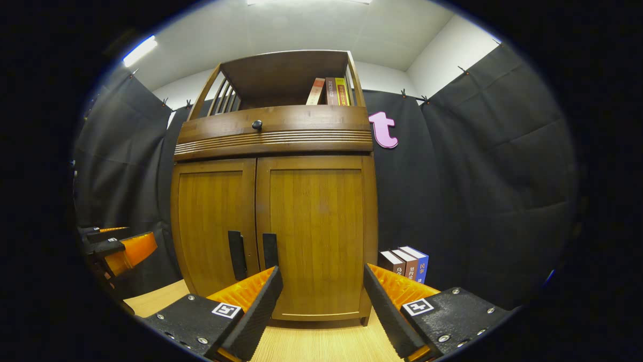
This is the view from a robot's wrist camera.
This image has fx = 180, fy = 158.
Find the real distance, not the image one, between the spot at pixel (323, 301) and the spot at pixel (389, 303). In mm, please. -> 374 millimeters
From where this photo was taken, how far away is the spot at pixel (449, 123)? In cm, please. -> 87.4 centimeters
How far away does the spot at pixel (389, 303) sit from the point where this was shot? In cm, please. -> 7.2 centimeters
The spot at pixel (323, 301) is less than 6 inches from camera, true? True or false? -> False
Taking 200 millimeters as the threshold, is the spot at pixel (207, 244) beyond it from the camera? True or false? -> True
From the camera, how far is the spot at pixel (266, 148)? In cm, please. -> 38.3 centimeters
